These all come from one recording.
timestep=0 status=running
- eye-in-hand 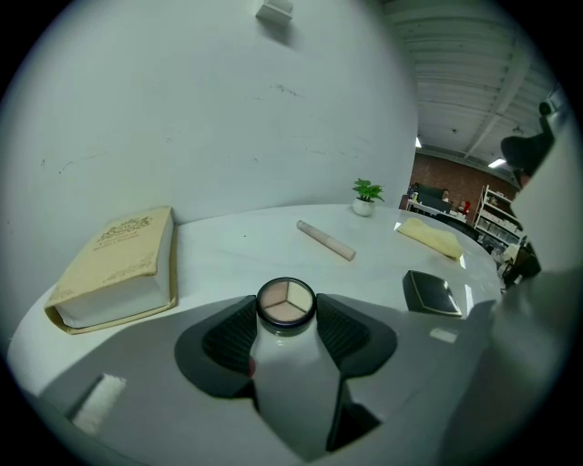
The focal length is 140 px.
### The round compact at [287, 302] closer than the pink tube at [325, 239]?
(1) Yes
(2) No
(1) Yes

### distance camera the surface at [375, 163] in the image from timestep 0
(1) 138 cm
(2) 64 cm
(2) 64 cm

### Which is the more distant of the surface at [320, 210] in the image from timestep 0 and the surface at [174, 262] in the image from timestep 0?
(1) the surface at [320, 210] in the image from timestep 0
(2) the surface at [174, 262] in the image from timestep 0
(1) the surface at [320, 210] in the image from timestep 0

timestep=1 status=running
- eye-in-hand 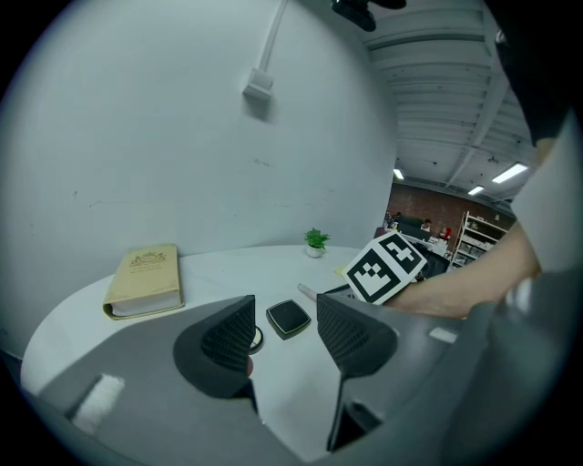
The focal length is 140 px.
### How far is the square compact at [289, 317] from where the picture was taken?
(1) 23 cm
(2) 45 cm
(1) 23 cm

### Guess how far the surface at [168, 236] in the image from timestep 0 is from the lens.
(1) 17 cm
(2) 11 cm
(1) 17 cm

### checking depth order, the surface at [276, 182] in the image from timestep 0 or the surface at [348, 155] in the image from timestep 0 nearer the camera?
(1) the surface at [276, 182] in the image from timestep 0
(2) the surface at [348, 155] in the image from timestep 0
(1) the surface at [276, 182] in the image from timestep 0

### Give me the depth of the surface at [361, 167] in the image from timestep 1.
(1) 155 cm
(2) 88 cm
(2) 88 cm

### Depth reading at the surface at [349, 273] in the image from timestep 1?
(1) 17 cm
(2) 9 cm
(1) 17 cm

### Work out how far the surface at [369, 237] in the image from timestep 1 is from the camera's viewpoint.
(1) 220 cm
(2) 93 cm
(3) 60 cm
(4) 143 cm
(4) 143 cm

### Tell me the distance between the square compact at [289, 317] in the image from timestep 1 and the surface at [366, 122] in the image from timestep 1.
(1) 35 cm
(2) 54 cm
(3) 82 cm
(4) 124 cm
(4) 124 cm

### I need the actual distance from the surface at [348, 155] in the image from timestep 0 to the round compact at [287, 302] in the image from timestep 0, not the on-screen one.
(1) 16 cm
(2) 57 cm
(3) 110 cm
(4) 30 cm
(2) 57 cm

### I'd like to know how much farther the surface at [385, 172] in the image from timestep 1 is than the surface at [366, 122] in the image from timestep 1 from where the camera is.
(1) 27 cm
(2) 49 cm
(2) 49 cm

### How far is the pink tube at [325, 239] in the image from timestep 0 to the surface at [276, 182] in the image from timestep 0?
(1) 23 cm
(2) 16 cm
(1) 23 cm

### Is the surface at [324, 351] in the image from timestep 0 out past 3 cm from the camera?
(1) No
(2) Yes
(2) Yes

